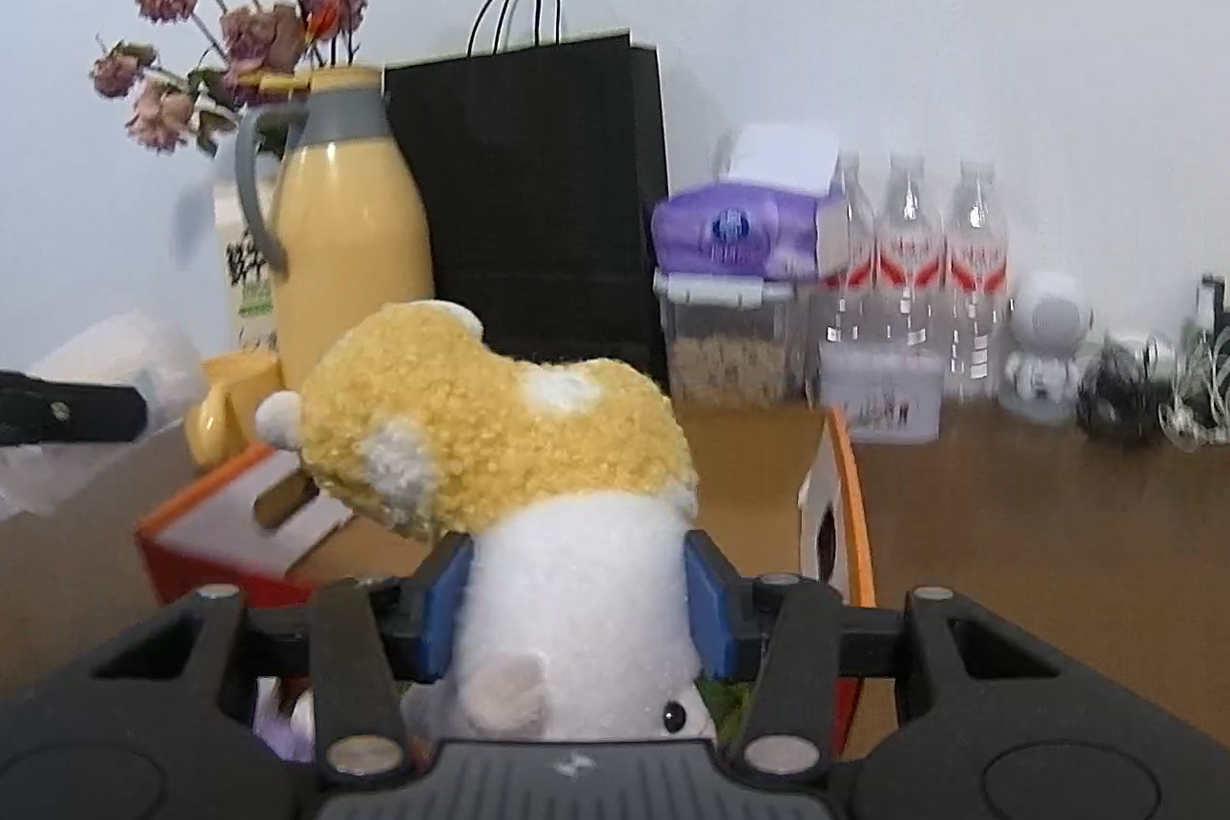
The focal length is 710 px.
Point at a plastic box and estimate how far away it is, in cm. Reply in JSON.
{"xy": [736, 334], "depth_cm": 55.1}
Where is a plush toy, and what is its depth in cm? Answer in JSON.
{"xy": [566, 472], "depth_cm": 13.7}
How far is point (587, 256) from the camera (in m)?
0.593
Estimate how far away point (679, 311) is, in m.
0.570
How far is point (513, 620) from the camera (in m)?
0.113
